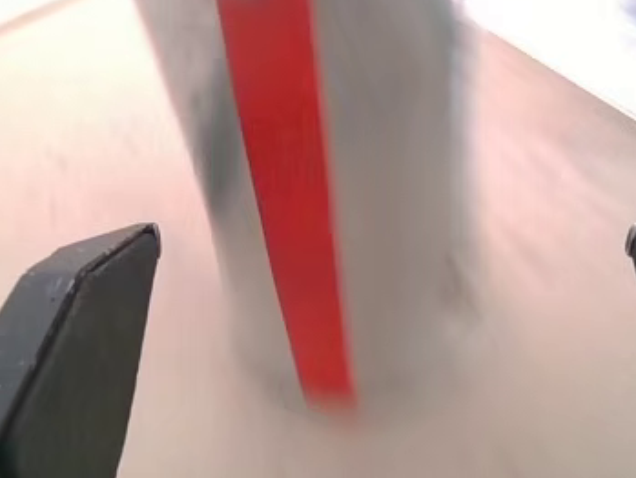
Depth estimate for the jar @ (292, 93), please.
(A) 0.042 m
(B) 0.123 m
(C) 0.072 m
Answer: C
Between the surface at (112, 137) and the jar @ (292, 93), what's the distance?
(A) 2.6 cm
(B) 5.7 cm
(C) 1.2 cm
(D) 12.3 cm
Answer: D
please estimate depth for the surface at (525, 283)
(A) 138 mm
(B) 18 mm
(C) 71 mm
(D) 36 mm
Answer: A
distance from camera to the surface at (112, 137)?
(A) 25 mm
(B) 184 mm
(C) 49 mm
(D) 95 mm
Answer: B
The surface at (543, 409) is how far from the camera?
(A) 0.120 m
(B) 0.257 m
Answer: A
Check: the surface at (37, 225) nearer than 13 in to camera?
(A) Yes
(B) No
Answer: A
